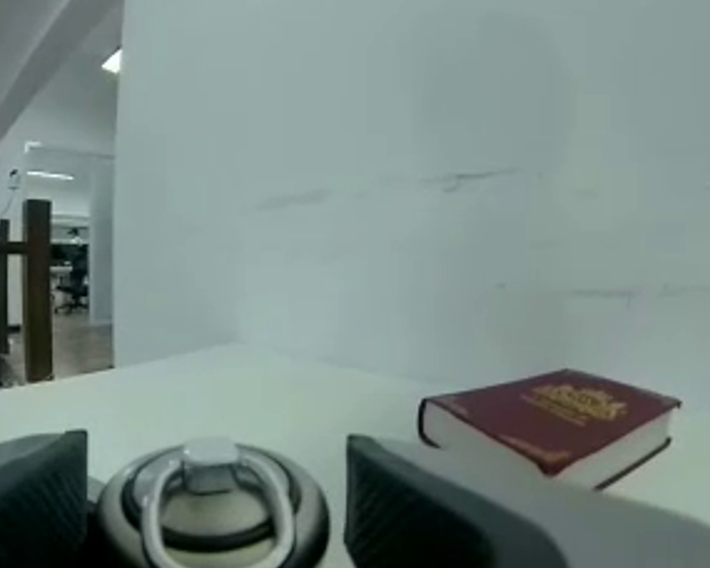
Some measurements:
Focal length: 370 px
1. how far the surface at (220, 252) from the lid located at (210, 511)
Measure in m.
0.755 metres
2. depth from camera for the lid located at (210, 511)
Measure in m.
0.064 metres
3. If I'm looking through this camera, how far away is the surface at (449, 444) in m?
0.352 metres
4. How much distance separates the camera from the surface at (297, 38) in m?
0.640 metres
